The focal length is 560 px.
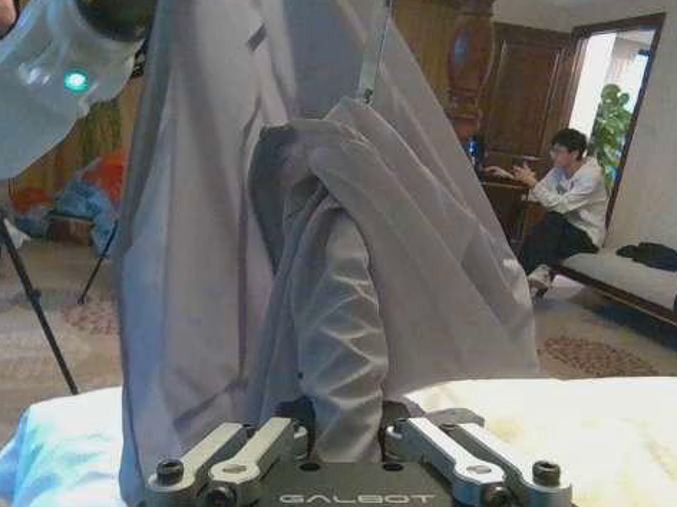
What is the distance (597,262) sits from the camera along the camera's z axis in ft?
12.531

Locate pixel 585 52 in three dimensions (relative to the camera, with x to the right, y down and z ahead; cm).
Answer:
(216.3, -176.3, 511.2)

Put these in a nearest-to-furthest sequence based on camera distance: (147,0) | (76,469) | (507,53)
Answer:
(147,0) → (76,469) → (507,53)

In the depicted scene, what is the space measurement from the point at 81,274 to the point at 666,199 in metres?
4.042

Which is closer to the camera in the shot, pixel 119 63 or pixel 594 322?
pixel 119 63

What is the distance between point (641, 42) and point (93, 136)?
14.436 ft

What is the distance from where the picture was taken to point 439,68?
543.2 cm

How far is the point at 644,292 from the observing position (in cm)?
339.1

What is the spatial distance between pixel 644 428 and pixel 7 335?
236.2 cm

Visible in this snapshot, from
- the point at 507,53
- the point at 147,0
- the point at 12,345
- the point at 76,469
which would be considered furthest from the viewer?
the point at 507,53

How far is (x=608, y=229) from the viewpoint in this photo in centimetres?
462.3

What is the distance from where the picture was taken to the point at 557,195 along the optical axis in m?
3.848

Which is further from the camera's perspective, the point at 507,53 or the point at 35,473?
the point at 507,53

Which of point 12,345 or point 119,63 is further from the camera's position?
point 12,345

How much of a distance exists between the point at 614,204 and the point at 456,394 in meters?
4.236

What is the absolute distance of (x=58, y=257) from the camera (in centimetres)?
355.0

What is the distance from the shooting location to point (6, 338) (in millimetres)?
2270

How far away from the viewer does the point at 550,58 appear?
5.127 meters

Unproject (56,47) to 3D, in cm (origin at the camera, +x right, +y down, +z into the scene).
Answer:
(-23.7, -17.3, 46.8)

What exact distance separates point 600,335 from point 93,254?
3.316 m

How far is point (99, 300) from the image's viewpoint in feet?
9.482

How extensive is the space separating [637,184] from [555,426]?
162.20 inches

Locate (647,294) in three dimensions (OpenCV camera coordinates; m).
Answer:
(1.814, 0.244, 3.367)
